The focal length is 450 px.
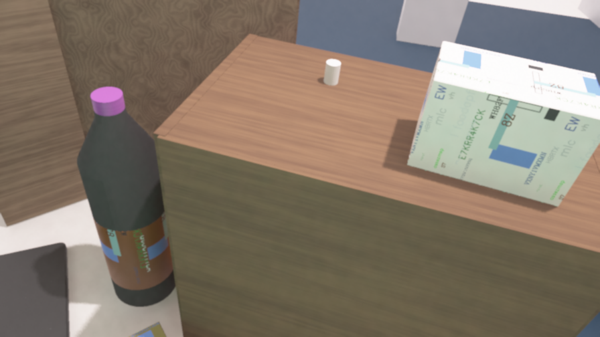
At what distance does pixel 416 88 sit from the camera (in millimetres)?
467

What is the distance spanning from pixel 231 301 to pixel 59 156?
39.1cm

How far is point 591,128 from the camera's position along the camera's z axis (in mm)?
300

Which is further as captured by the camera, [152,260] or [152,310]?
[152,310]

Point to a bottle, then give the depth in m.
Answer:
[126, 201], 0.491 m

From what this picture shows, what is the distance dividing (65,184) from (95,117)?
1.051 feet

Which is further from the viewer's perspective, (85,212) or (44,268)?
(85,212)

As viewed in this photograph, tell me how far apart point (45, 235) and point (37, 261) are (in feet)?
0.20

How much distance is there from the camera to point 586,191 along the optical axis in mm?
362

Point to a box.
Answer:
[507,123]

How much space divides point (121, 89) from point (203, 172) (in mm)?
347

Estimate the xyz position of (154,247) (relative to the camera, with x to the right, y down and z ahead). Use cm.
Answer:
(-18.0, 9.7, 55.7)

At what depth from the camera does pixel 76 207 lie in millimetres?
746

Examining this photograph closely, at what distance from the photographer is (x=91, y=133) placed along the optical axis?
1.526ft

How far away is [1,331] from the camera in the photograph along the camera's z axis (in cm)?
56.2

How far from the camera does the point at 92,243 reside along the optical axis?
0.69 metres

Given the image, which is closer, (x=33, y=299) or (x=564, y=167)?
(x=564, y=167)

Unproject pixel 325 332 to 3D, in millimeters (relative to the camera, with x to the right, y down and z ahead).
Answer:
(27, 171, 469)

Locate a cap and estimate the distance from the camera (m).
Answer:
[332,72], 0.446 m

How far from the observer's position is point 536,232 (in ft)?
1.05
